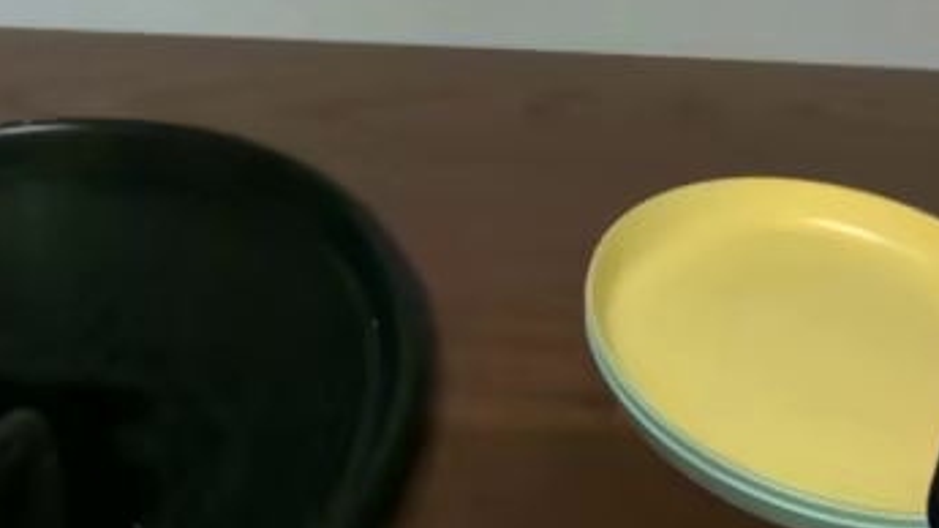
| hand lateral shift for the pale yellow plate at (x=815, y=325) (centimetres; use signs: + is left) | -13.5 |
| fingertip approach distance the pale yellow plate (centimetres) | 23.3 |
